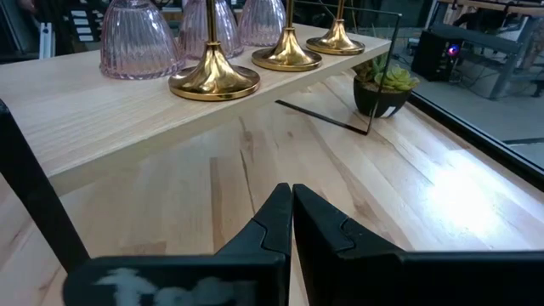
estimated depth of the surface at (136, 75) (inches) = 8.3
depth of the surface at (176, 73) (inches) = 8.4
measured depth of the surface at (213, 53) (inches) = 7.5
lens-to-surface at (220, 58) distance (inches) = 7.6
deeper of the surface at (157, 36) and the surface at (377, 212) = surface at (377, 212)
